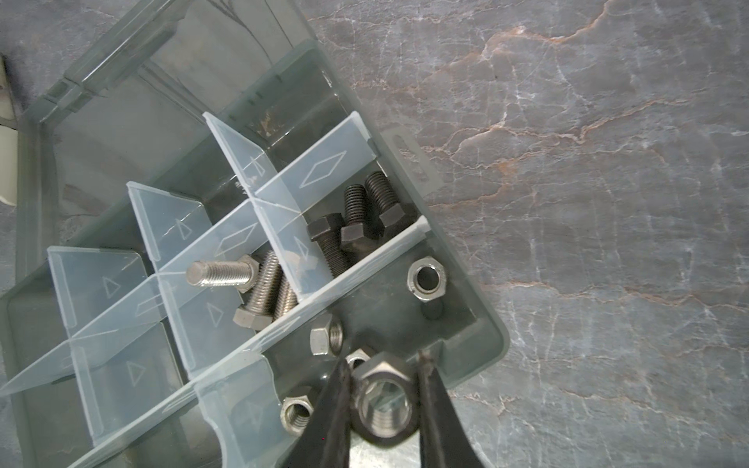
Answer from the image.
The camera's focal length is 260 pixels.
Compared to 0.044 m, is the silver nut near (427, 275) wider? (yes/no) No
